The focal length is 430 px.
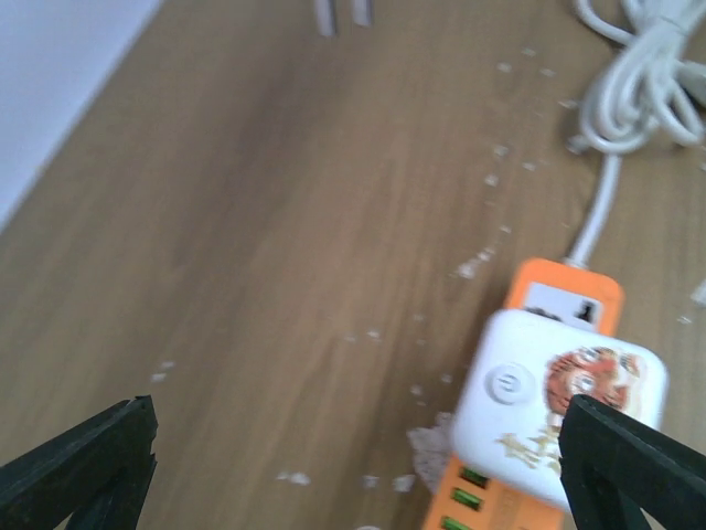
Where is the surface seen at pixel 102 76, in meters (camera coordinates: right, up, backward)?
(-0.300, 0.232, -0.515)

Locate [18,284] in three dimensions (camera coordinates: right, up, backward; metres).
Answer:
(-0.292, -0.013, -0.376)

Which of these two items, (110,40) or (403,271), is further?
(110,40)

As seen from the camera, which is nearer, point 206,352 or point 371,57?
point 206,352

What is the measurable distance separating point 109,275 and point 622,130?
0.38 metres

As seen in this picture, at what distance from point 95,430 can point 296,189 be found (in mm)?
275

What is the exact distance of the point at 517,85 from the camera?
31.6cm

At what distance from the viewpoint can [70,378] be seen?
1.030 feet

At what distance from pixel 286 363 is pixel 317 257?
0.07 m

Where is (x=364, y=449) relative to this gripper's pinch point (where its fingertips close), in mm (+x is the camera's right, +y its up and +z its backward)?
(6, -64, -140)

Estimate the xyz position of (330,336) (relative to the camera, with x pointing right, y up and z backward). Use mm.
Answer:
(-13, -41, -271)

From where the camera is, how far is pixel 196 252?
1.092ft

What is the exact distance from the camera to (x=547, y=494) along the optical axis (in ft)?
0.43

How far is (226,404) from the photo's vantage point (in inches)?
10.64

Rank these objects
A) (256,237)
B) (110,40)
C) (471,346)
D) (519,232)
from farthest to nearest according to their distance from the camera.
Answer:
(110,40)
(256,237)
(519,232)
(471,346)

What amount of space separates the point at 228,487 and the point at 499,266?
0.669ft

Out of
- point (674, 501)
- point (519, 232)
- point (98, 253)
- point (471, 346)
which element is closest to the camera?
point (674, 501)

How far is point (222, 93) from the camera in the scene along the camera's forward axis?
0.41m

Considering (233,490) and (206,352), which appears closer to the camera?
(233,490)

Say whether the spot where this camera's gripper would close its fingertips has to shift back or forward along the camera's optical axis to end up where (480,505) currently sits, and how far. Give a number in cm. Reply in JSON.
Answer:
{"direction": "forward", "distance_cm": 8.7}

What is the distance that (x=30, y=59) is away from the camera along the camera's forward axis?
444 millimetres

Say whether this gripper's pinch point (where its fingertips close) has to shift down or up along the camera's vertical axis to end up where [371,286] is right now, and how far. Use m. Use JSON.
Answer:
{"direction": "up", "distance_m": 0.023}

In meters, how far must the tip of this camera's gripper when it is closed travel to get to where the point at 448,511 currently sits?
0.12

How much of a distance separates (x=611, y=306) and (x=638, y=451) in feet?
0.50

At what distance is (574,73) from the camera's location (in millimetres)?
307

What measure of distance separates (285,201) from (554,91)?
21.0cm

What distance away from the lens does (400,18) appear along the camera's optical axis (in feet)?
1.27
